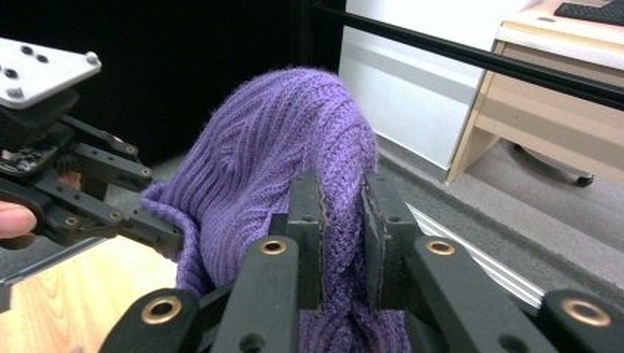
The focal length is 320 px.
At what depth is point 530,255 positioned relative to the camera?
47.80 inches

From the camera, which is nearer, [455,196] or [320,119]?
[320,119]

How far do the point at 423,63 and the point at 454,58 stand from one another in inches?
15.54

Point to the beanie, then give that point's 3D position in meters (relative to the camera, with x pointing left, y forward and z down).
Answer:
(280,147), at (0.014, 0.143, -0.013)

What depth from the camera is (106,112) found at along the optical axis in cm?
122.3

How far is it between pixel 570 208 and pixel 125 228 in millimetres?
1751

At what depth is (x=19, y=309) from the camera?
1.410 ft

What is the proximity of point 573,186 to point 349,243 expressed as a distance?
189.4cm

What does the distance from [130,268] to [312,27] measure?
1.205 metres

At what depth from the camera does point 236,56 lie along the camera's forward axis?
1494 millimetres

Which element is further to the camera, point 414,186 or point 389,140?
point 389,140

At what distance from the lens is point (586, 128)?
105.3 cm

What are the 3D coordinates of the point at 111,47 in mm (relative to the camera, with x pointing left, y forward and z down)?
(707, 1120, -453)

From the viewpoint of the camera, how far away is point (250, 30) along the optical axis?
1.462m

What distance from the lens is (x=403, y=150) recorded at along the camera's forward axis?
5.366 feet

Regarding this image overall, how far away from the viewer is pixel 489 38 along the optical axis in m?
1.132

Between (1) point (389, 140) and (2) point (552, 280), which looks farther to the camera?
(1) point (389, 140)

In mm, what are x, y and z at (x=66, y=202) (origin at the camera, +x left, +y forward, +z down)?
(142, 185, 15)
